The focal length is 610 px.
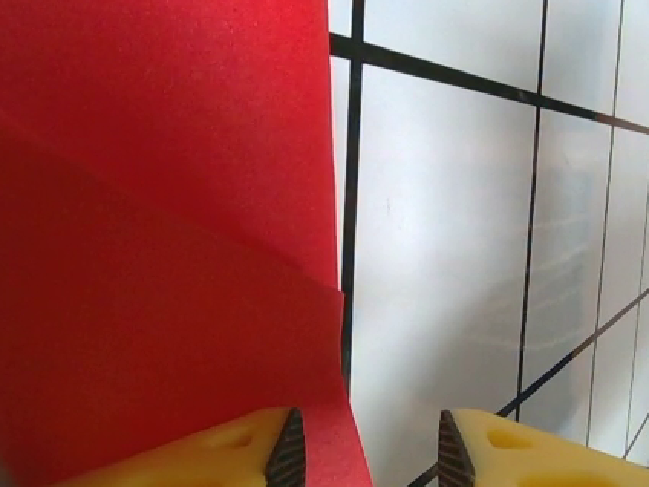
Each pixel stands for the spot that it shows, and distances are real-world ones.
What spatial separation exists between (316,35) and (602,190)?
0.210 meters

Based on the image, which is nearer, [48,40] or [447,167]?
[48,40]

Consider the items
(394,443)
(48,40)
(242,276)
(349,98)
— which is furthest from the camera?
(394,443)

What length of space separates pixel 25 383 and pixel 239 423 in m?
0.029

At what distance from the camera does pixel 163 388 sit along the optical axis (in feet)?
0.266

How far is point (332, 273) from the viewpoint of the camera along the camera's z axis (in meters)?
0.104

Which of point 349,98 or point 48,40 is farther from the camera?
point 349,98

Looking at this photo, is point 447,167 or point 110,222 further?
point 447,167

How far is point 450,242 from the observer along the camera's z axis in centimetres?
15.1

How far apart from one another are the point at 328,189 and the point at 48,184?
46 mm

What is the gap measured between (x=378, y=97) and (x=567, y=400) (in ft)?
0.620

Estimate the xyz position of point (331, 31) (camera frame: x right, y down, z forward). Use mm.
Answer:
(1, -38, 106)

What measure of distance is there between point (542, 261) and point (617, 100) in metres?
0.110

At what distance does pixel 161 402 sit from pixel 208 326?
1.1 cm

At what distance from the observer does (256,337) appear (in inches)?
3.61

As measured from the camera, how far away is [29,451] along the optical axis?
2.79 inches

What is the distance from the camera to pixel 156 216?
77mm

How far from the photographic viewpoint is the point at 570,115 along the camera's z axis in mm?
215

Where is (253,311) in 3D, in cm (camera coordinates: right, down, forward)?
(-1.0, 1.0, 9.1)

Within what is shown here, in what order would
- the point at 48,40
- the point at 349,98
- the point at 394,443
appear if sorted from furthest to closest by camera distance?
the point at 394,443 → the point at 349,98 → the point at 48,40

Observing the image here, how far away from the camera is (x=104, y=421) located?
7.6cm

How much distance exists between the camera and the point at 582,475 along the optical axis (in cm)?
7.0

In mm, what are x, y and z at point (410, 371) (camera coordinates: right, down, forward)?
(20, 30, 142)
